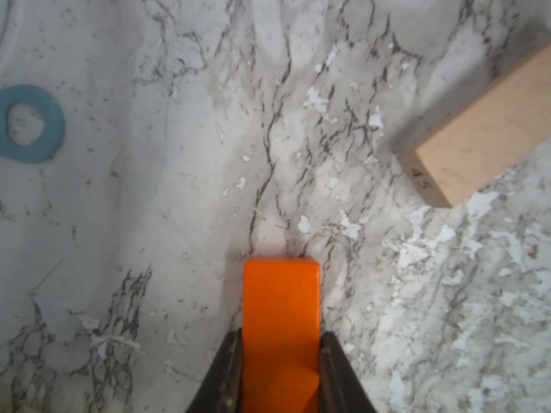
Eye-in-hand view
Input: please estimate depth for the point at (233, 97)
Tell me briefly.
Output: 0.099 m, roughly.
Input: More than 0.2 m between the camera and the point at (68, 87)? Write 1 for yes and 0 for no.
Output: 0
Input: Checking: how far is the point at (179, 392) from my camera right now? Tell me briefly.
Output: Depth: 0.108 m.
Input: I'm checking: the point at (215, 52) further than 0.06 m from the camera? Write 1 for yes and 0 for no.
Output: 1
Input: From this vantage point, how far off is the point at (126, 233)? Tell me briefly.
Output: Around 0.104 m.
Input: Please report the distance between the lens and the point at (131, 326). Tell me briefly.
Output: About 0.106 m.
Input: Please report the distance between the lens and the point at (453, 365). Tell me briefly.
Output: Roughly 0.102 m from the viewpoint.
